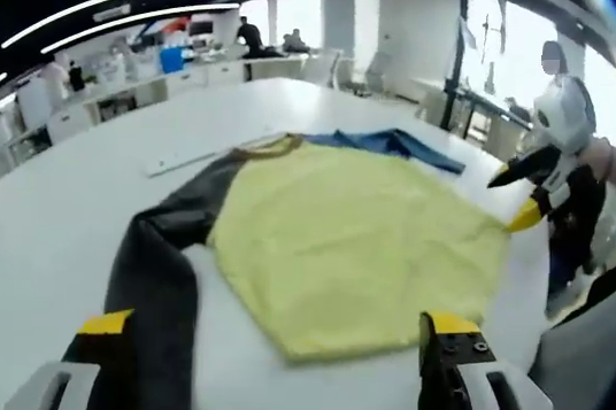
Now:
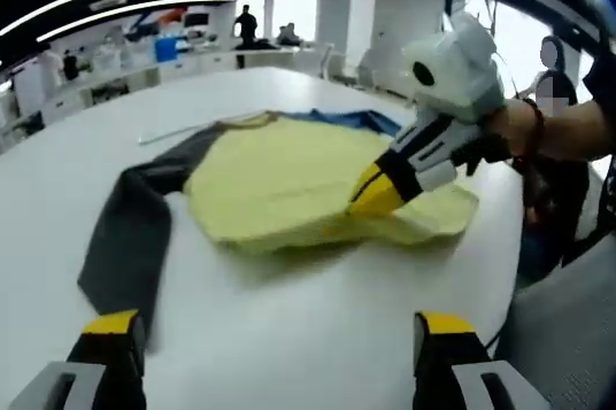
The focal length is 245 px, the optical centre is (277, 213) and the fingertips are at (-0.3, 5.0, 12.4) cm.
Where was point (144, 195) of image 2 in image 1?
[161, 253]
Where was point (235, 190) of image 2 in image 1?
[266, 243]
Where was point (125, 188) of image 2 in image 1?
[139, 244]
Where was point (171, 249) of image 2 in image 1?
[202, 323]
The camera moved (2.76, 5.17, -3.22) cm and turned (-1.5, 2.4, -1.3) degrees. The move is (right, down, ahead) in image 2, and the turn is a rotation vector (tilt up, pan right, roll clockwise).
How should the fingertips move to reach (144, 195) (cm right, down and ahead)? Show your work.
In image 1: (161, 253)
Lens distortion: too large to triangulate
Estimated depth: about 24.6 cm
Right of the camera: about -15.0 cm
Down from the camera: about -2.0 cm
From the fingertips = (right, down, depth) - fingertips = (-15.0, -2.0, 24.6) - (-0.3, 5.0, 12.4) = (-14.7, -7.0, 12.2) cm
Would the fingertips close on that exact spot? no
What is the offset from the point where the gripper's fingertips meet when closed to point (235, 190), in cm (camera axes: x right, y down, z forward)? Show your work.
In image 1: (266, 243)
Lens distortion: small
Corrected for the turn = (266, 243) rotated by (1.5, -2.4, 1.3) degrees = (255, 236)
Shift in y = 236 - 190 = 46 px
Pixels from centre = 236 - 213 = 23 px
Depth = (focal length * move down - pixels from centre * move ahead) / shift = (245 * 5.17 - 23 * (-3.22)) / 46 = (1266.65 - (-74.06)) / 46 = 1340.71 / 46 = 29.1 cm
Right of the camera: about -5.1 cm
Down from the camera: about -2.9 cm
From the fingertips = (right, down, depth) - fingertips = (-5.1, -2.9, 29.1) - (-0.3, 5.0, 12.4) = (-4.8, -7.9, 16.7) cm
Would the fingertips close on that exact spot? no
